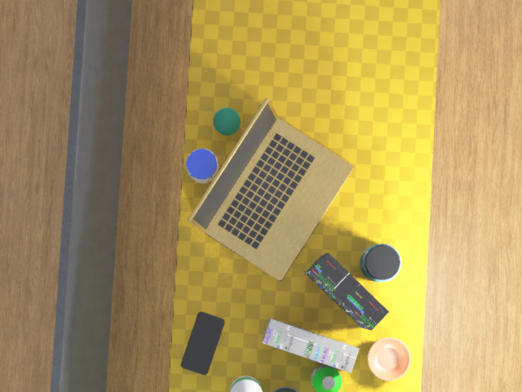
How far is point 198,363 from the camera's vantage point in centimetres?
336.1

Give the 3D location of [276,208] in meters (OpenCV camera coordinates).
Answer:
(0.036, 0.030, 3.384)

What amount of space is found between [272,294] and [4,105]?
4.456ft

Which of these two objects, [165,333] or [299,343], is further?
[165,333]

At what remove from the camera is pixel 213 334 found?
336.6cm

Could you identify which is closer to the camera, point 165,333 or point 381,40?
point 381,40

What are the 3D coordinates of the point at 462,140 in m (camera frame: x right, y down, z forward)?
(0.622, -0.173, 4.350)

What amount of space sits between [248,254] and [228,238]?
61 millimetres

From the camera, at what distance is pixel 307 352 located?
126.59 inches

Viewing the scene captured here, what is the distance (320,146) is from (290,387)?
582 millimetres

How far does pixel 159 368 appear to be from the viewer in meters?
4.288

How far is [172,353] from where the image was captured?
11.055ft

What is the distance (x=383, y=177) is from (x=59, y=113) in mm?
1323

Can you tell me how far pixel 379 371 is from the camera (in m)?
3.361

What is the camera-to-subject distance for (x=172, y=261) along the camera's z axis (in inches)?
169.72

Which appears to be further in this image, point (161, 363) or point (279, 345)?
point (161, 363)

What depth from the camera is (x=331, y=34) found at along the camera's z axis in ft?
11.249
